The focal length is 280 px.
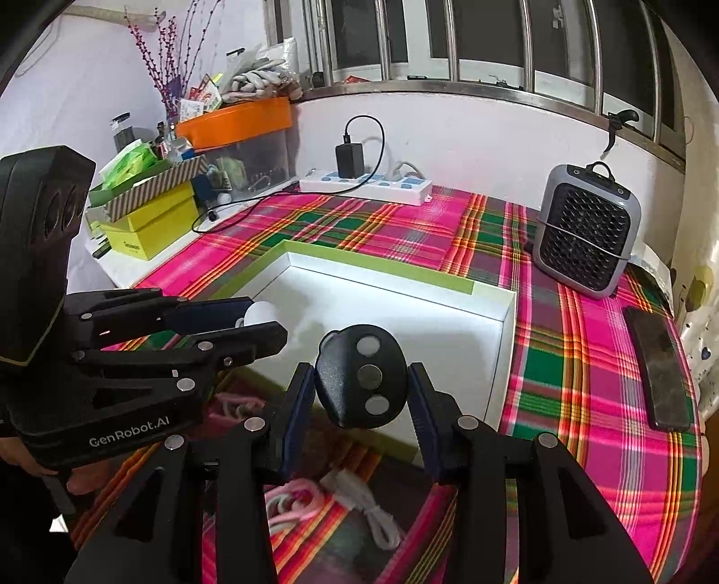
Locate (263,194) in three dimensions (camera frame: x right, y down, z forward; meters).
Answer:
(-0.211, -0.239, 0.559)

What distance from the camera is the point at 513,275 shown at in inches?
10.97

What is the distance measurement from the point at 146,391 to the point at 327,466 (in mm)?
115

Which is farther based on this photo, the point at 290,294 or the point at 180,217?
the point at 180,217

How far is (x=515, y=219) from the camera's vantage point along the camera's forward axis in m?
0.390

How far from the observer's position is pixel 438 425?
78 millimetres

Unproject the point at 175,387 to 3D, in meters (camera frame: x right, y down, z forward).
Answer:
(-0.063, 0.030, 0.077)

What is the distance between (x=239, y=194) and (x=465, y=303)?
0.527 metres

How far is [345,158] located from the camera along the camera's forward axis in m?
0.465

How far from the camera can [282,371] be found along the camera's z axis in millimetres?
206

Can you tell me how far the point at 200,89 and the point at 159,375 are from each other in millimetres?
634

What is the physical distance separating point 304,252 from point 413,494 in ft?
0.814

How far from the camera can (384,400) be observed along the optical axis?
112mm

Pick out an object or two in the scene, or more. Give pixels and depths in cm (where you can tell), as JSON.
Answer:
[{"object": "black phone", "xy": [659, 367]}, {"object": "white cable", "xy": [372, 508]}, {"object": "white tag", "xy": [262, 312], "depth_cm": 14.7}]

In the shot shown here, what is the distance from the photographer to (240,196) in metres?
0.541

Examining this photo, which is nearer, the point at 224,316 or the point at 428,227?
the point at 224,316

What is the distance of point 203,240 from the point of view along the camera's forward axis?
0.410 m

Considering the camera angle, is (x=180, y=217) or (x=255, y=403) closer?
(x=255, y=403)
